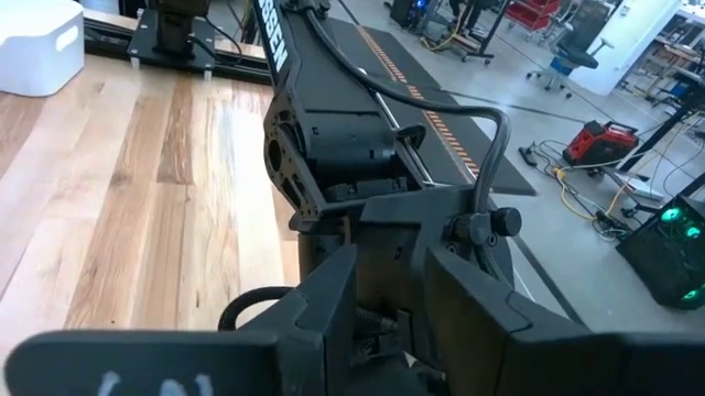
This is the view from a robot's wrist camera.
Relative to the camera, the spot at pixel (204, 246) sits at a depth of 36cm.
Going straight from the spot at pixel (225, 135) to the spot at pixel (136, 320) covers 29cm.
Between the spot at pixel (225, 135) and the spot at pixel (199, 282), the one that lies farther from the camera is the spot at pixel (225, 135).
Looking through the camera, the spot at pixel (235, 140) is about 51cm away.
Comparing the spot at pixel (524, 151) and the spot at pixel (136, 320), the smaller distance from the camera belongs to the spot at pixel (136, 320).
The z-distance from the camera to the spot at pixel (234, 114) is 56cm.
A straight line from the spot at pixel (235, 140) to the spot at pixel (204, 246) would be 20cm long.
